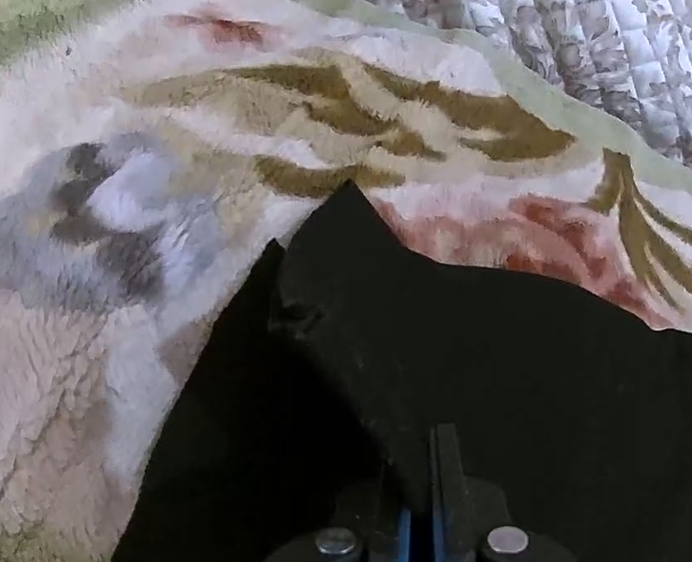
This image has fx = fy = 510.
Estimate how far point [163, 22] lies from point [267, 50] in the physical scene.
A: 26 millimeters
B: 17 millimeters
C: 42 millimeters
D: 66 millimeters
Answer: D
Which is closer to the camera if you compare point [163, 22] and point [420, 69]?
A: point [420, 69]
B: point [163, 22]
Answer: B
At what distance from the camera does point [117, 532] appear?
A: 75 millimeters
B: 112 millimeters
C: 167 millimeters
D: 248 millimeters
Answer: B
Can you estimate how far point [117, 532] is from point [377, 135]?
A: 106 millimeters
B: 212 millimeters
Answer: B
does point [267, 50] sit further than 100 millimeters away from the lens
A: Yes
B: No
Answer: A
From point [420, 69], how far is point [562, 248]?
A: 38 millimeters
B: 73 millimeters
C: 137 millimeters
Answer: C
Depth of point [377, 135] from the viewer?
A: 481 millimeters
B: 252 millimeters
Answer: B
